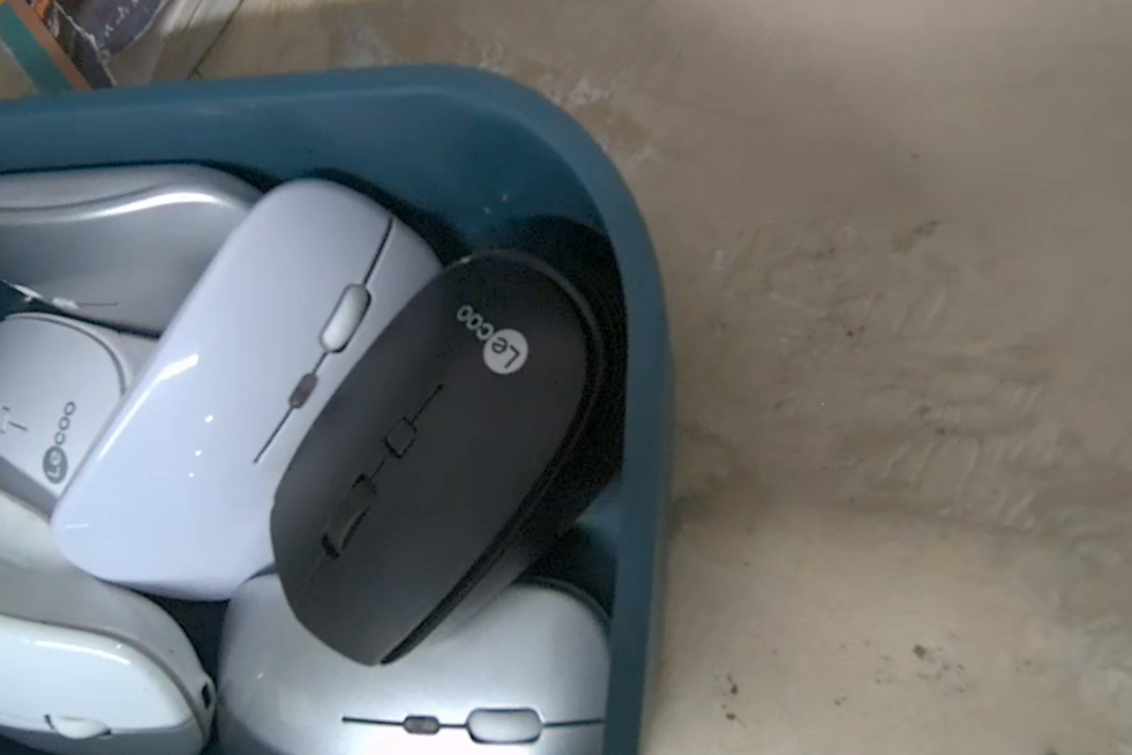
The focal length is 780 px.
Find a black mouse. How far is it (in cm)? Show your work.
Location: (457, 454)
Edges: (301, 622), (603, 287)
Size in the image = √((603 - 301)² + (622 - 287)²) = 451 px
Actual size ≈ 9.3 cm
Distance = focal length × actual size / size in the image = 780 × 9.3 / 451 = 16.1 cm
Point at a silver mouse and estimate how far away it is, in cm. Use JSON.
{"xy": [434, 752], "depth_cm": 17.0}
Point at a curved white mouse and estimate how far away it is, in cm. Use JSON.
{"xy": [57, 367], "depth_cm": 21.5}
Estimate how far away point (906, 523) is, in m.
0.170
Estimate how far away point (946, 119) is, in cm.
17.6
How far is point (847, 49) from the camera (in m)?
0.185
